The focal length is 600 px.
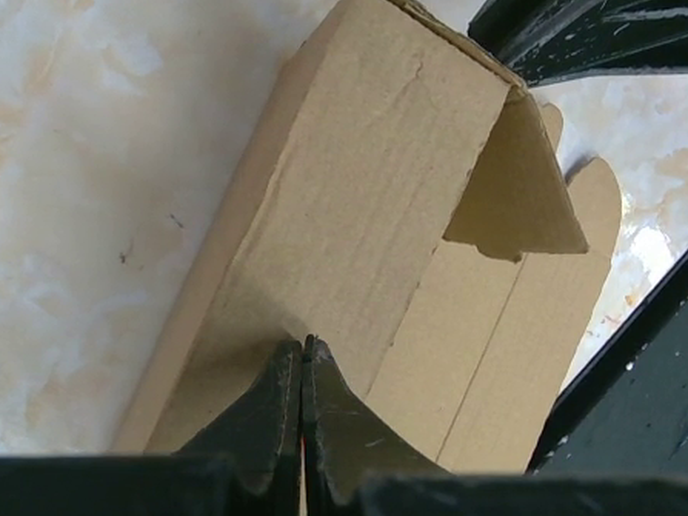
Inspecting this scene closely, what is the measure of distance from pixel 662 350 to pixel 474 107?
9.36 inches

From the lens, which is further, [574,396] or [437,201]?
[574,396]

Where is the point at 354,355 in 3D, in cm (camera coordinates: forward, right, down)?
(15.4, 0.3, 2.5)

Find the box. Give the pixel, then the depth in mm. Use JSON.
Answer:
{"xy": [384, 170], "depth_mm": 153}

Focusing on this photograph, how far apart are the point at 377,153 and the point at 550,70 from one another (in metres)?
0.056

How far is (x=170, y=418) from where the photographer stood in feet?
0.456

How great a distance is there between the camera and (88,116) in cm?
20.5

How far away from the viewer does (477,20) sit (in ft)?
0.576

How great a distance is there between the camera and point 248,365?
0.145m

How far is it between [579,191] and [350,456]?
24.9 centimetres

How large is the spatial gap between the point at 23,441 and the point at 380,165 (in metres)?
0.164

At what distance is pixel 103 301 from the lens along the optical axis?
0.214 metres

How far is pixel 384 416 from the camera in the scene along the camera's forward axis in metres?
0.267

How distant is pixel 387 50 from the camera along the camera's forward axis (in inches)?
5.92

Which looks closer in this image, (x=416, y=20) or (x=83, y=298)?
(x=416, y=20)

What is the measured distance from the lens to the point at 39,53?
197mm

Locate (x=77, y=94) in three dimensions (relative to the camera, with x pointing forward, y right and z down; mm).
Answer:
(203, -92, -57)

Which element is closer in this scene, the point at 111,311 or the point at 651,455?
the point at 111,311
